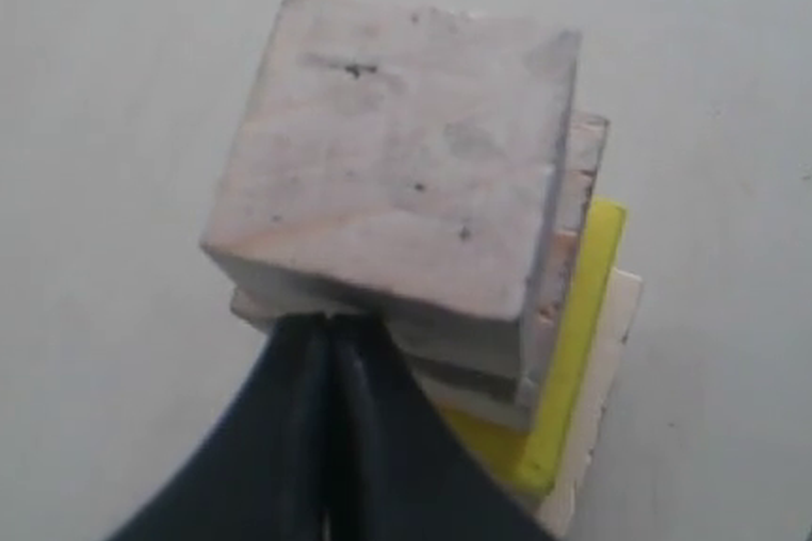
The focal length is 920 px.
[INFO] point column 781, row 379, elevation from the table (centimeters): 0
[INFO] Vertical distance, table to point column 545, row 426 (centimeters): 14
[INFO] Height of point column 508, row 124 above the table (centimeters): 23
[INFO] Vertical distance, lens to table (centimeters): 33
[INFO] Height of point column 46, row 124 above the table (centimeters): 0
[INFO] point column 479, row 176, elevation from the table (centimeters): 23
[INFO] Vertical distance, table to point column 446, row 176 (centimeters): 23
